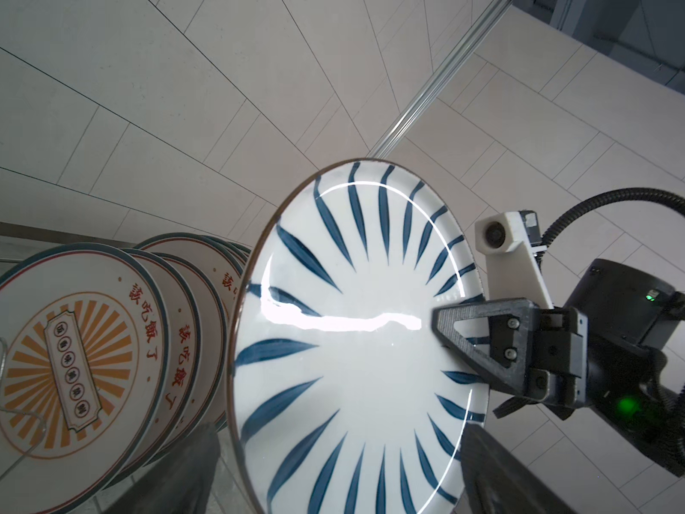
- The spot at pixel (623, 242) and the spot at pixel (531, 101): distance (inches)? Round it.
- That's roughly 14 inches.
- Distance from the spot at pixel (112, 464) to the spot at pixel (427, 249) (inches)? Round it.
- 10 inches or so.
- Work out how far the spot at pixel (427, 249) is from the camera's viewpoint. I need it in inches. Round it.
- 8 inches.
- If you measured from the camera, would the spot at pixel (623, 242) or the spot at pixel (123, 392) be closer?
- It looks like the spot at pixel (123, 392) is nearer.
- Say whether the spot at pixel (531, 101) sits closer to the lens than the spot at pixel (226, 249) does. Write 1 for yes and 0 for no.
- 0
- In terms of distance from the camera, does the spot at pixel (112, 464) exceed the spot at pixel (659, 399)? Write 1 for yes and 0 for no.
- 0
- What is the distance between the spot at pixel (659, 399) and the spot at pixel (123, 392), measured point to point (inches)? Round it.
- approx 17 inches
